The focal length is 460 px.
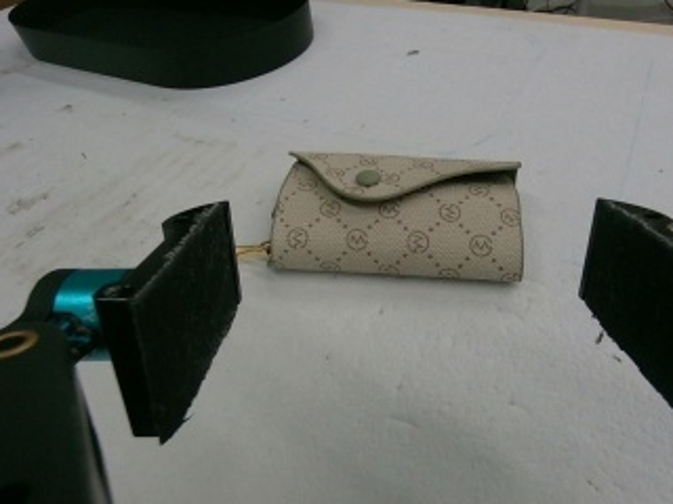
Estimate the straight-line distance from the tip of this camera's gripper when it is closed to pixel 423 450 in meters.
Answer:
0.06

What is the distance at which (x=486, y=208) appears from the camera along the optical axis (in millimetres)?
177

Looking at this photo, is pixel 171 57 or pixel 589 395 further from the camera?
pixel 171 57

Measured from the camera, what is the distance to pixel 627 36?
321 mm

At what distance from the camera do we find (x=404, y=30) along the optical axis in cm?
37.5

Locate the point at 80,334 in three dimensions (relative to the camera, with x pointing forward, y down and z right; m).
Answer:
(0.078, 0.014, -0.042)

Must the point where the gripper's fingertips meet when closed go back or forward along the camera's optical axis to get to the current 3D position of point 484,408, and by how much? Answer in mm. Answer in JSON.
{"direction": "forward", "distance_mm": 34}

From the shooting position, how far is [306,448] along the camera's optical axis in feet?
0.48

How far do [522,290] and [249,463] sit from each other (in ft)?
0.38

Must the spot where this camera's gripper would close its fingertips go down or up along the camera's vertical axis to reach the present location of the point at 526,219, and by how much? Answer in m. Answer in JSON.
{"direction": "up", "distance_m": 0.021}

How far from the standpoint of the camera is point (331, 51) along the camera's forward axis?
363 millimetres

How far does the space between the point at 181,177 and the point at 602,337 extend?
0.22 m

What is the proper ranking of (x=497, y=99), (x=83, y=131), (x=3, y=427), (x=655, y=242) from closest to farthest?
(x=3, y=427), (x=655, y=242), (x=497, y=99), (x=83, y=131)

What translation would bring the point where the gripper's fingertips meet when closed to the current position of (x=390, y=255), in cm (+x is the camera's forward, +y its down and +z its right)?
(6.9, -0.5, 0.3)

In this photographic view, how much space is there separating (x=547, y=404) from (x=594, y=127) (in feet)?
0.58

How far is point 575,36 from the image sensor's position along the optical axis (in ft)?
1.09

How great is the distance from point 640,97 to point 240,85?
267 mm

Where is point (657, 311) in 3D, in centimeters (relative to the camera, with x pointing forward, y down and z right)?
(7.9, 1.1, 5.9)

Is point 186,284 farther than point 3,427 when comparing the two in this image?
Yes

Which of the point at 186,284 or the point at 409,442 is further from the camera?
the point at 409,442

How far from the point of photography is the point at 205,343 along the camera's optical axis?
3.62 inches

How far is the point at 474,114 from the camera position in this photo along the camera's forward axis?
27.1 cm

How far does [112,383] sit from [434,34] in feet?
1.10

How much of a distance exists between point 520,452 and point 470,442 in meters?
0.01

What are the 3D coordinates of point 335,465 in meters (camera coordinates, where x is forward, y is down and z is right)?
(0.141, 0.066, 0.000)

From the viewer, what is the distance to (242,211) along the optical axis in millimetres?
235

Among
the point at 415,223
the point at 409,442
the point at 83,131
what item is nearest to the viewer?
the point at 409,442
